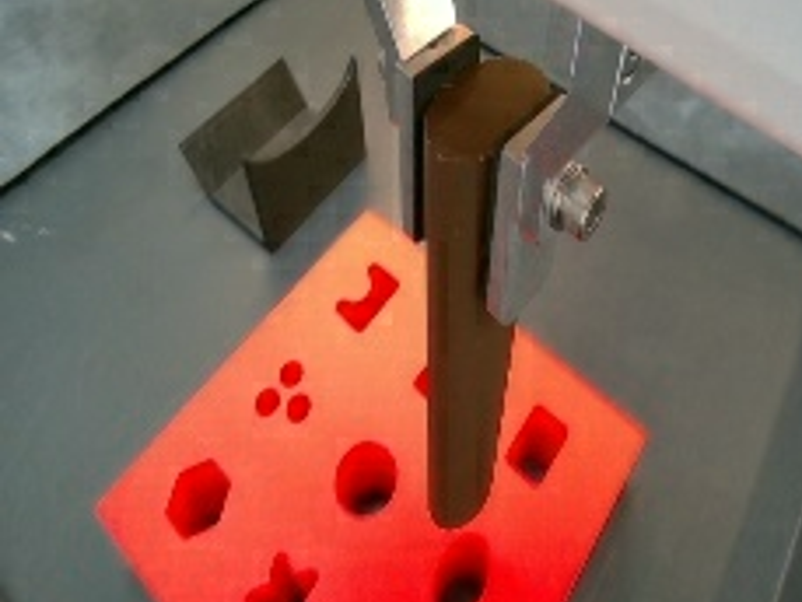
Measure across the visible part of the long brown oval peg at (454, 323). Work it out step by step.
Real size: about 13.9 cm
Endpoints: (427, 499), (496, 60)
Apparent size = sqrt((496 - 427)^2 + (499 - 60)^2) = 444 px
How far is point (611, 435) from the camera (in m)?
0.327
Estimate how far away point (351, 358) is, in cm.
35.2
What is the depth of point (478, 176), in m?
0.122
